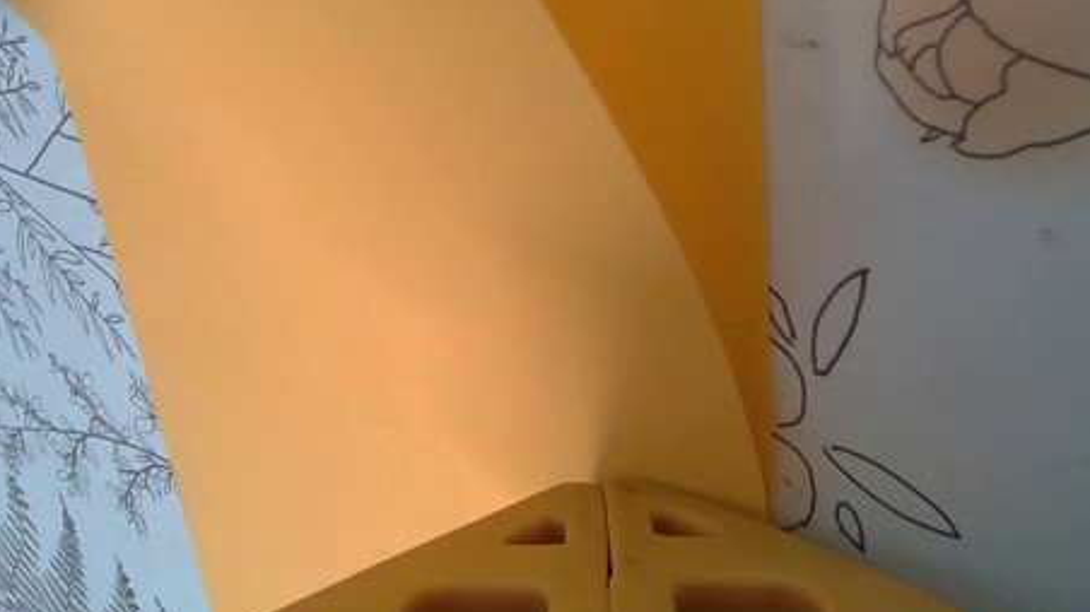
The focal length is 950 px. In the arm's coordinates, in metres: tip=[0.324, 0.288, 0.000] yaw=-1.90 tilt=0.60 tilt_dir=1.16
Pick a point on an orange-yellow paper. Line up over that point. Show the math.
Orange-yellow paper: at (418, 304)
Where the gripper would land: (615, 527)
Offset right in the picture ≈ -0.022 m
Offset up in the picture ≈ 0.019 m
Picture right, in the arm's axes = (cos(yaw), sin(yaw)) = (cos(-1.90), sin(-1.90)) = (-0.323, -0.946)
Picture up, in the arm's axes = (-sin(yaw), cos(yaw)) = (0.946, -0.323)
Move = offset right · picture right + offset up · picture up = -0.022 · (-0.323, -0.946) + 0.019 · (0.946, -0.323) = (0.025, 0.015) m
Goal = tip + move = (0.324, 0.288) + (0.025, 0.015) = (0.349, 0.303) m
Distance to move = √(0.025² + 0.015²) = 0.029 m
Lined up before the move (within 0.02 m)? 0.029 ≥ 0.02, so no
